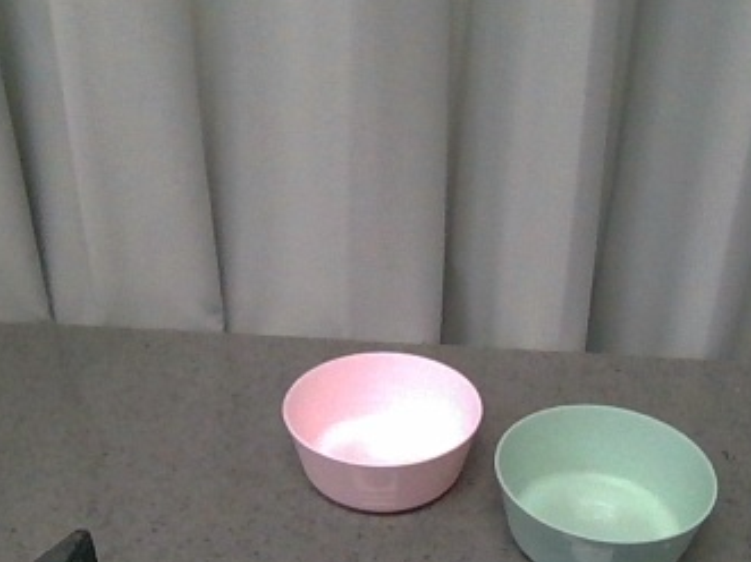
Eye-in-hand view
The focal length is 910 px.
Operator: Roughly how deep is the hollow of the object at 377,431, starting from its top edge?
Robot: 4 cm
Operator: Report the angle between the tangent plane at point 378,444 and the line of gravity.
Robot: 81°
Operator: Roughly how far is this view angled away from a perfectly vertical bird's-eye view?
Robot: 64°
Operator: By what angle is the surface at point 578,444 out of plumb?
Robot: 21°
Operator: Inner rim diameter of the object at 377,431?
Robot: 11 cm
